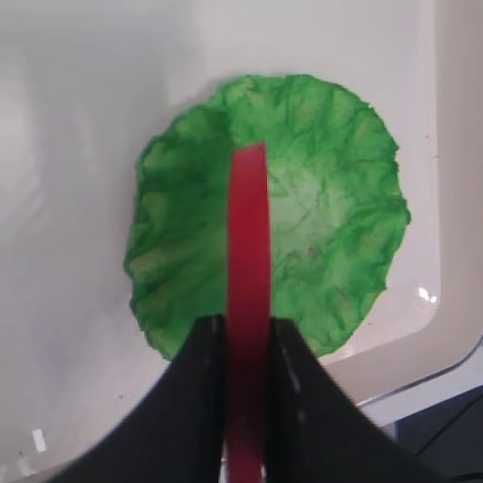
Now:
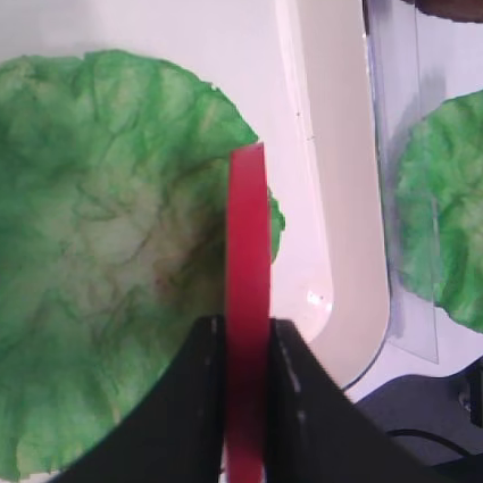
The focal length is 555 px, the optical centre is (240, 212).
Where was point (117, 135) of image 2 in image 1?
[298, 135]
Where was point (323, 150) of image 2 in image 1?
[444, 168]
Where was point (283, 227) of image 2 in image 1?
[408, 222]
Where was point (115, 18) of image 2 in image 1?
[300, 52]
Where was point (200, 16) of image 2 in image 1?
[360, 54]
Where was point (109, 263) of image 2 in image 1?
[278, 229]
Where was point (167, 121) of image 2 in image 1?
[333, 128]
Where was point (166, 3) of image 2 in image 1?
[337, 43]
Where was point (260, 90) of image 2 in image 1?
[398, 114]
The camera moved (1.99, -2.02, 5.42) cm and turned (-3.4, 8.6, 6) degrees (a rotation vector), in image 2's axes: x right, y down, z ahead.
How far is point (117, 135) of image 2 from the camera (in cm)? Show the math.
Match in image 1: (298, 135)
Lens distortion: small
Corrected for the turn = (298, 135) rotated by (3.4, -8.6, -6) degrees = (205, 100)
Parallax in x = 205 - 117 = 88 px
Pixels from centre = 205 - 240 = -35 px
Depth = (focal length · move right - pixels from centre · move ahead) / parallax = (555 · 1.99 - (-35) · 5.42) / 88 = (1104.45 - (-189.7)) / 88 = 1294.15 / 88 = 14.7 cm
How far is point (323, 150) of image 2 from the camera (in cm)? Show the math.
Match in image 1: (444, 168)
Lens distortion: small
Corrected for the turn = (444, 168) rotated by (3.4, -8.6, -6) degrees = (348, 121)
Parallax in y = 121 - 150 = -29 px
Pixels from centre = 121 - 212 = -91 px
Depth = (focal length · move down - pixels from centre · move ahead) / parallax = (555 · (-2.02) - (-91) · 5.42) / (-29) = (-1121.1 - (-493.22)) / (-29) = -627.88 / (-29) = 21.7 cm
